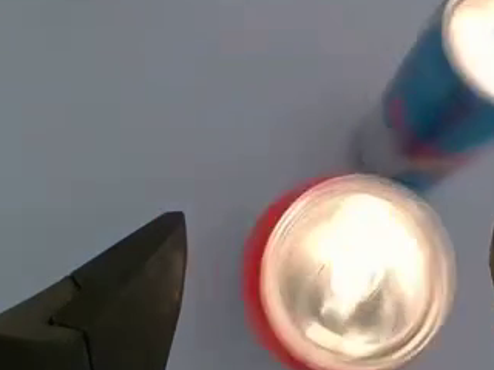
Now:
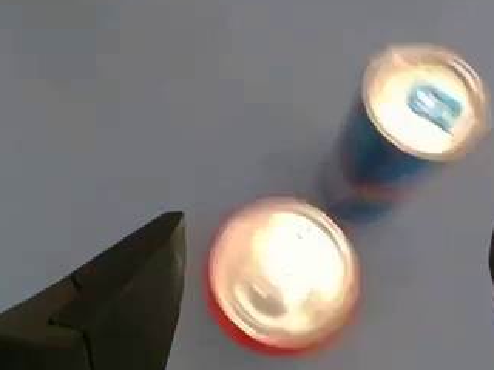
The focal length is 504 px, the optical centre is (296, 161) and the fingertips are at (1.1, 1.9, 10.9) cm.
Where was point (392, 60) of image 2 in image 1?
out of view
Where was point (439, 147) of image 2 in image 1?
out of view
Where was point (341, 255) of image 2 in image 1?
[428, 245]
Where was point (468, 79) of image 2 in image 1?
out of view
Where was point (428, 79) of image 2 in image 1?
out of view
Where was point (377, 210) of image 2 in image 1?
[430, 179]
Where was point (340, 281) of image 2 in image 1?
[424, 282]
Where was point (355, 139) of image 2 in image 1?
[414, 91]
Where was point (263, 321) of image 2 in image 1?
[321, 339]
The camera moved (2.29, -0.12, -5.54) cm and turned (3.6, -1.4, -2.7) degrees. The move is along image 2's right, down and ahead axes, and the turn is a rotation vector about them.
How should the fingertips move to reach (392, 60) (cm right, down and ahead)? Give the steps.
Match in image 1: out of view, so can't triangulate
Depth: about 22.2 cm
Right of the camera = (x - centre x) * depth / focal length = (392 - 296) * 22.2 / 504 = 4.2 cm
Down from the camera = (y - centre y) * depth / focal length = (60 - 161) * 22.2 / 504 = -4.4 cm
Offset = (right, down, depth) - fingertips = (4.2, -4.4, 22.2) - (1.1, 1.9, 10.9) = (3.1, -6.3, 11.3) cm
Between the fingers? no
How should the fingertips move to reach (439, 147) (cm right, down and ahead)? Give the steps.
Match in image 1: out of view, so can't triangulate
Depth: about 21.2 cm
Right of the camera = (x - centre x) * depth / focal length = (439 - 296) * 21.2 / 504 = 6.0 cm
Down from the camera = (y - centre y) * depth / focal length = (147 - 161) * 21.2 / 504 = -0.6 cm
Offset = (right, down, depth) - fingertips = (6.0, -0.6, 21.2) - (1.1, 1.9, 10.9) = (4.9, -2.5, 10.3) cm
Between the fingers? no
